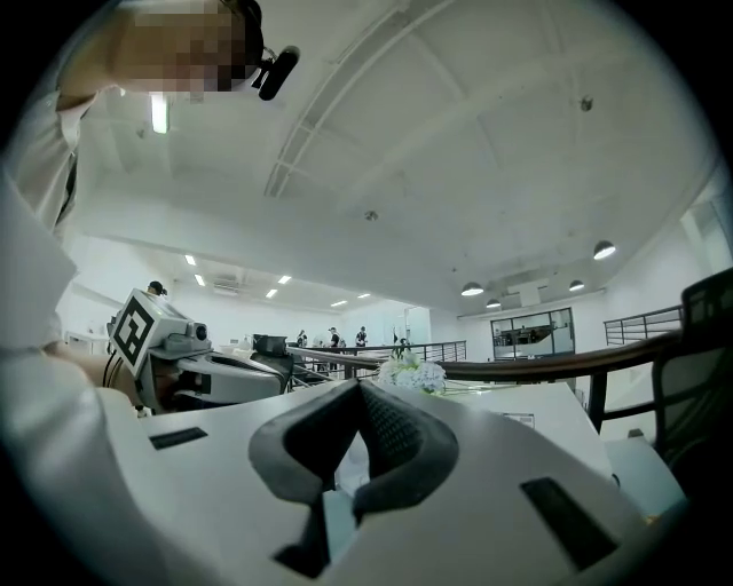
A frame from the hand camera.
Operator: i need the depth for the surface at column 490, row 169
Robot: 2.04 m
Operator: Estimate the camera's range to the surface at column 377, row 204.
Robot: 2.87 m
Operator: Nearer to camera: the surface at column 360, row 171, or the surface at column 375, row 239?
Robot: the surface at column 360, row 171
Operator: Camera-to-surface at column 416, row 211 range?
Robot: 2.97 m
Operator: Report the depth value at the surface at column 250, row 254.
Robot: 2.20 m
